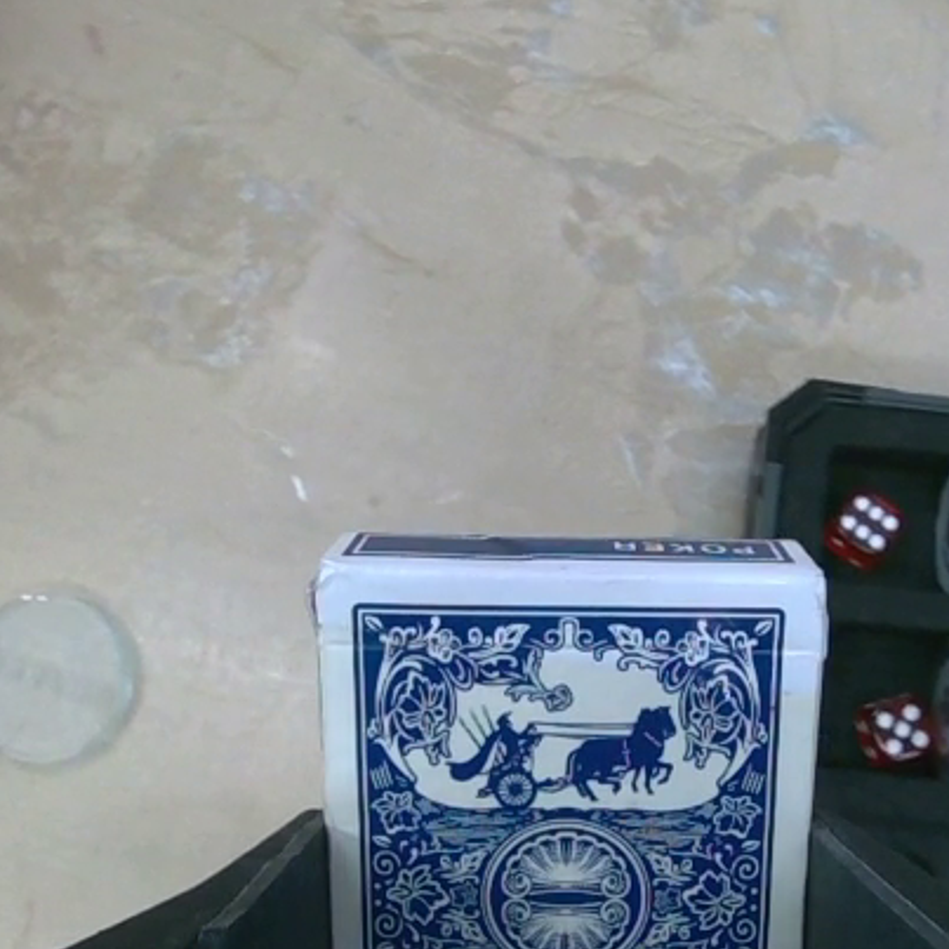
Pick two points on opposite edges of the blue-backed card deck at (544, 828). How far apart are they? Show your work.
Physical size ≈ 6.3 cm
Endpoints: (328, 828), (806, 828)
Apparent size = 806 - 328 = 478 px
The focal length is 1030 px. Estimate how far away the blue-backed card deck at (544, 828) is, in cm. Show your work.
Distance from the camera = focal length × physical size / apparent size = 1030 × 6.3 / 478 = 13.6 cm
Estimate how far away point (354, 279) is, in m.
0.36
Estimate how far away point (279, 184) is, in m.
0.37
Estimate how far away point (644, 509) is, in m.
0.35
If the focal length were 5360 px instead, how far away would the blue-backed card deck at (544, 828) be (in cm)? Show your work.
Distance from the camera = focal length × physical size / apparent size = 5360 × 6.3 / 478 = 70.6 cm
